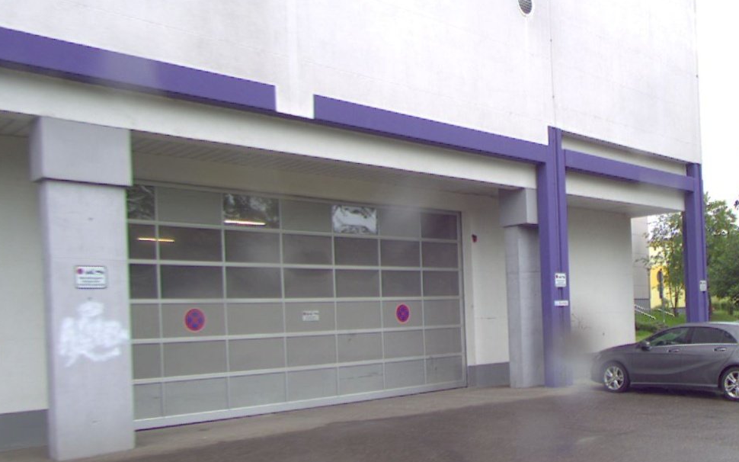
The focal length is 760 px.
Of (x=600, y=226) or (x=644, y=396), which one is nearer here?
(x=644, y=396)

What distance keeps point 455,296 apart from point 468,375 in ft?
6.26

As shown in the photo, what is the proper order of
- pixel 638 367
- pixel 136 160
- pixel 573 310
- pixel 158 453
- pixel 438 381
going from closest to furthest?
pixel 158 453, pixel 136 160, pixel 638 367, pixel 438 381, pixel 573 310

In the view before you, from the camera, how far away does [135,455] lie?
33.8 ft

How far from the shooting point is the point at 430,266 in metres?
17.7

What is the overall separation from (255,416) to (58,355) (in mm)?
4407

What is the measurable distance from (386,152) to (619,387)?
21.6ft

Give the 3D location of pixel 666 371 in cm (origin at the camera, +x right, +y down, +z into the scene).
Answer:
(587, 265, 1417)

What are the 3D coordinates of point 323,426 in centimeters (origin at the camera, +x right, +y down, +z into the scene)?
(-72, 298, 1199)

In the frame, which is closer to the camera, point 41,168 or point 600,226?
point 41,168

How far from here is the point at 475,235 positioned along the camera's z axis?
1825 centimetres

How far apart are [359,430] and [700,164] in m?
14.9

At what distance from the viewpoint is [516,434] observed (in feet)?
33.4

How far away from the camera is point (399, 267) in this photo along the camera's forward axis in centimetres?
1720

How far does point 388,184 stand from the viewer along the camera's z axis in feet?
55.0

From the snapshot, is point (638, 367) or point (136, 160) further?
point (638, 367)

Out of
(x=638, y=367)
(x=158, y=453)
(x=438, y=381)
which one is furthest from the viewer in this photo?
(x=438, y=381)

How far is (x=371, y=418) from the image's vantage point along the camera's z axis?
41.4ft

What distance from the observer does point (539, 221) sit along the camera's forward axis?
55.8 ft

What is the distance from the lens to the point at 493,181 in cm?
1632

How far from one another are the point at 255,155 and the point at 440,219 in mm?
7046

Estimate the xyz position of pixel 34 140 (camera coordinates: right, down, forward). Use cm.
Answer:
(-441, -112, 1099)

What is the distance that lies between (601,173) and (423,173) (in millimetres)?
5625
